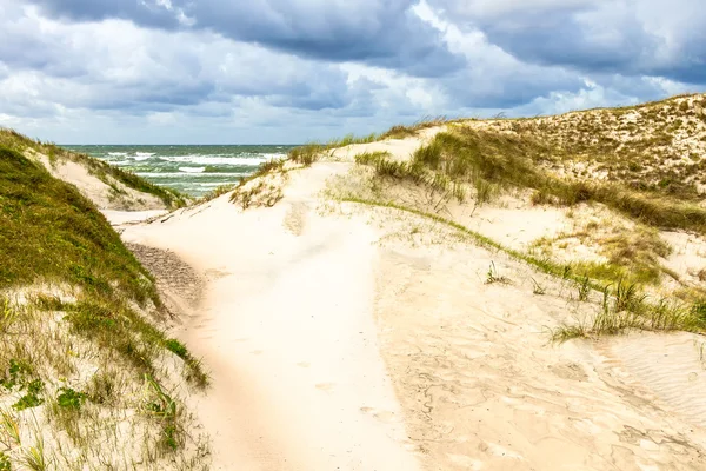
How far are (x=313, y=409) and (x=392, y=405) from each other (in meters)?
0.95

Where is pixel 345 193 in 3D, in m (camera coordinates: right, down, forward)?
(-0.25, -1.38, 15.25)

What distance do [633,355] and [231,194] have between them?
12.7m

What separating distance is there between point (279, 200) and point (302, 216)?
1.39m

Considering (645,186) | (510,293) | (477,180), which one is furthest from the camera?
(645,186)

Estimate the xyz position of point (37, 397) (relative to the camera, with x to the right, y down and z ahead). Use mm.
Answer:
(-2654, 1359, 3867)

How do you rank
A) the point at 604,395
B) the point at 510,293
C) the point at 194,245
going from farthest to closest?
the point at 194,245 → the point at 510,293 → the point at 604,395

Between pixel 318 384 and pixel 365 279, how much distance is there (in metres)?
3.49

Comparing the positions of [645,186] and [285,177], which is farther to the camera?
[645,186]

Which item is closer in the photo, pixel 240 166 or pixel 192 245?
pixel 192 245

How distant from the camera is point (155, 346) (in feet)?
17.2

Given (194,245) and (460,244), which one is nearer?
(460,244)

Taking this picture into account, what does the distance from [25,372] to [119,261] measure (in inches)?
177

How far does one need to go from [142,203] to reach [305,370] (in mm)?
21109

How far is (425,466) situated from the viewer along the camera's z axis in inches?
179

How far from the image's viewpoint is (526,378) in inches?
239

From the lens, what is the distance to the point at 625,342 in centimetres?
710

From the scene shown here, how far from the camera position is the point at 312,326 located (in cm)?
784

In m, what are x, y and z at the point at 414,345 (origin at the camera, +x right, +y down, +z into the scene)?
(0.93, 1.65, 6.91)

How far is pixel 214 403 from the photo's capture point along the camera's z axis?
524 cm

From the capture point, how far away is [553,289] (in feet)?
30.6

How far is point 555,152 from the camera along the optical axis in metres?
26.1

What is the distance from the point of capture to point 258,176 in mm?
17172
